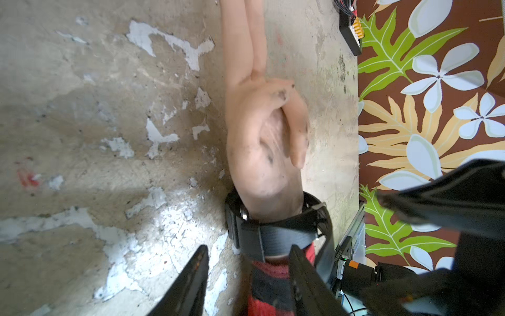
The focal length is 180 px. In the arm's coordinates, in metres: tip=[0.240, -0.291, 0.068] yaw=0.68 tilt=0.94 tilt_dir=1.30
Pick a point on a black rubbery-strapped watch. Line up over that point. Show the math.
Black rubbery-strapped watch: pixel (262, 240)
Where the gripper would land: (193, 228)
Offset right in the picture ≈ 0.020 m
Offset up in the picture ≈ -0.002 m
Picture right, in the arm's axes = (cos(yaw), sin(yaw)) = (cos(0.68), sin(0.68)) = (0.778, 0.629)
Picture up, in the arm's axes = (-sin(yaw), cos(yaw)) = (-0.629, 0.778)
Move = offset right × picture right + offset up × picture up = 0.020 × (0.778, 0.629) + (-0.002) × (-0.629, 0.778) = (0.017, 0.011) m
Goal = tip + move = (0.240, -0.291) + (0.017, 0.011) = (0.257, -0.280) m
Length of the move = √(0.017² + 0.011²) = 0.02025 m
Lined up to begin with (within 0.02 m)? 0.02025 ≥ 0.02, so no
